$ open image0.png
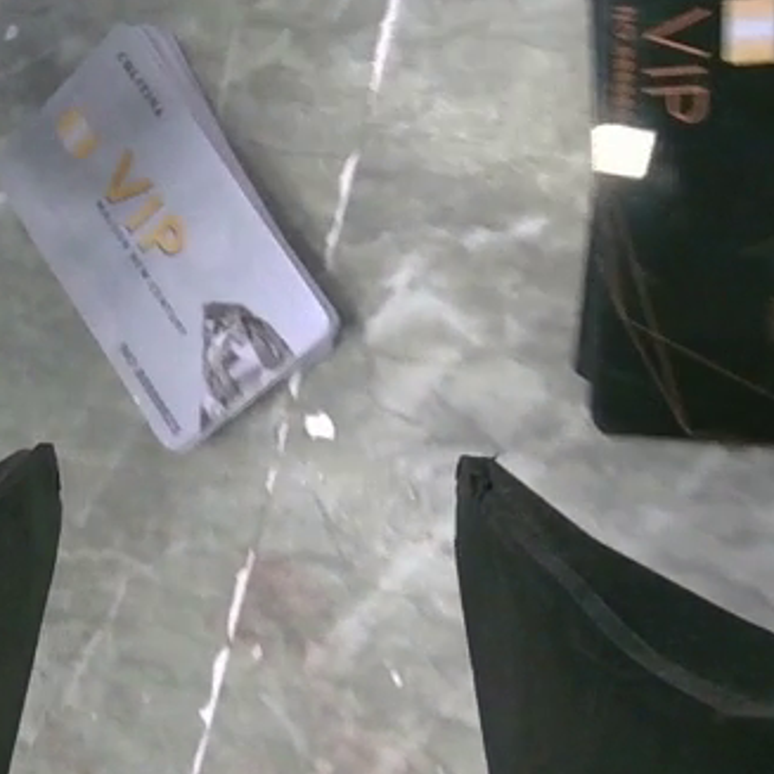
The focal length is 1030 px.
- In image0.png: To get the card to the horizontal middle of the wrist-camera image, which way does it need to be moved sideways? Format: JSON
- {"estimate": "right"}
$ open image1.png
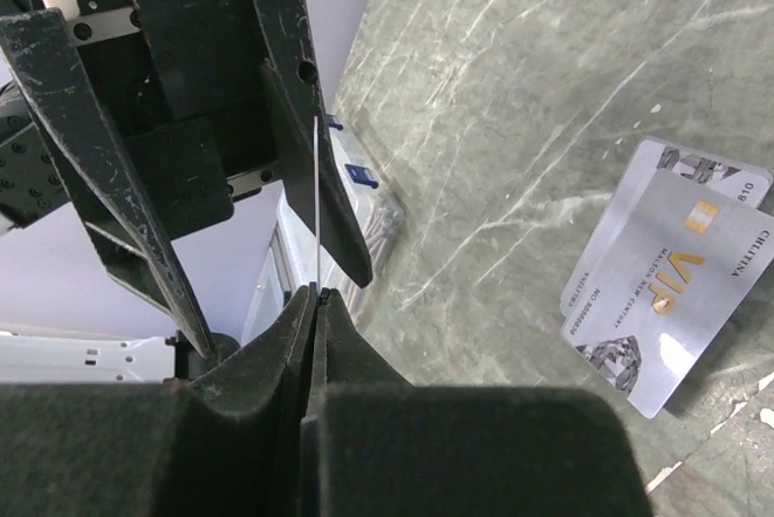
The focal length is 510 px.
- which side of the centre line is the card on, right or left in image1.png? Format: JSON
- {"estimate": "right"}
